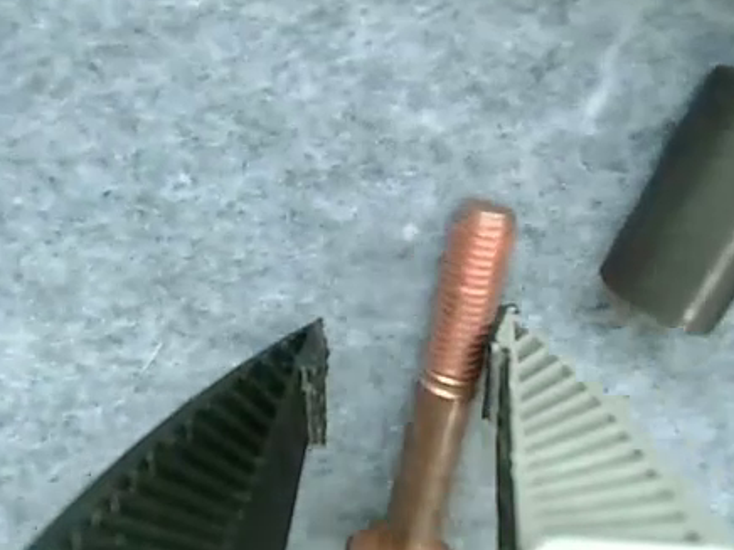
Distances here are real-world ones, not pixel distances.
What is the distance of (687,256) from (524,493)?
1.60 inches

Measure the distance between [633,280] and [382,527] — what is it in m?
0.06

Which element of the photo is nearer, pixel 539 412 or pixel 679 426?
pixel 539 412

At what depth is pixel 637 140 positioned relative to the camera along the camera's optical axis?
0.11 meters

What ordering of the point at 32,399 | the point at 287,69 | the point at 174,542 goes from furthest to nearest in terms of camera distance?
1. the point at 32,399
2. the point at 287,69
3. the point at 174,542

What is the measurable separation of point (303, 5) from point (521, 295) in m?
0.06

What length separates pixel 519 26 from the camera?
0.342 feet

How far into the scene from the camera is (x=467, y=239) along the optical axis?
0.11 m

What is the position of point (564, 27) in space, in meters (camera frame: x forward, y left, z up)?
(0.104, -0.027, 0.034)

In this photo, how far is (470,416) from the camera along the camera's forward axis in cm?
13.1

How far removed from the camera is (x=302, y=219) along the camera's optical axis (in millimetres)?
117

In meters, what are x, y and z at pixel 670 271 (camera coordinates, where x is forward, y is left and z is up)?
(0.105, -0.042, 0.001)

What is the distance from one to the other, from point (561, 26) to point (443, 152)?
2.4 centimetres

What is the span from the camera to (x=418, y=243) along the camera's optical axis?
0.12 meters

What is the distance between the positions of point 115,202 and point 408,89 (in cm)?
4.8

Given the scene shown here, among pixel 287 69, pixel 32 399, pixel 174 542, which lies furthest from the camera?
pixel 32 399

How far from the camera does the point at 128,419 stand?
0.436 ft

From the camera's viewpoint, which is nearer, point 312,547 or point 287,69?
point 287,69

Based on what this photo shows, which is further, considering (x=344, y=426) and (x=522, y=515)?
(x=344, y=426)

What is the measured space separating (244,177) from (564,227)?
0.05 metres

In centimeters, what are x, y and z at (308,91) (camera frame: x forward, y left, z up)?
(10.8, 0.8, 2.6)

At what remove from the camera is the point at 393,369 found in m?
0.13

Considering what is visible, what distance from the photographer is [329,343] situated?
0.13 meters
